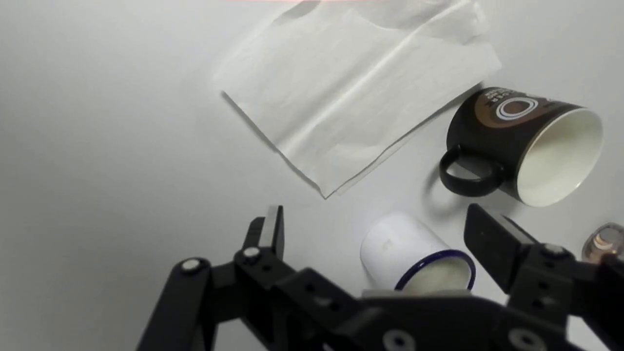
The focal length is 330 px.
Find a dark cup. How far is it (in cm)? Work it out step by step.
Position in the image: (510, 136)
Edge pixels: (511, 196), (535, 96)
Size in pixels = sqrt((535 - 511)^2 + (196 - 96)^2) = 103 px
Real size: about 8.9 cm
Distance from the camera = focal length * real size / size in pixels = 330 * 8.9 / 103 = 28.5 cm
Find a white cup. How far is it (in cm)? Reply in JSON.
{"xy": [400, 246], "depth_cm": 32.8}
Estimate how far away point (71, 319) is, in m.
0.302
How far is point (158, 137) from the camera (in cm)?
26.0
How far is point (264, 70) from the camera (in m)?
0.255
